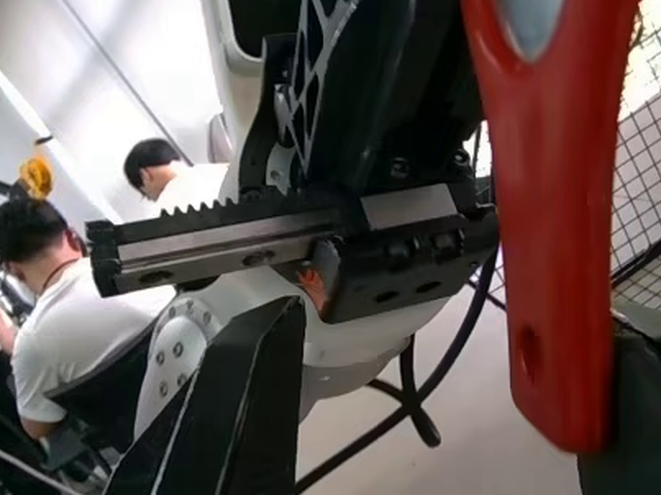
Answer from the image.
Work out how far the surface at x=530, y=374 is from the camera's viewpoint. Report lengths in inches. Its depth is about 2.9 in.
Compute the depth of the surface at x=558, y=384 in camera coordinates. Report lengths in inches. Close to 2.7 in.
If I'm looking through this camera, how far away is the surface at x=464, y=258, in inches? Roughly 4.8 in from the viewpoint.
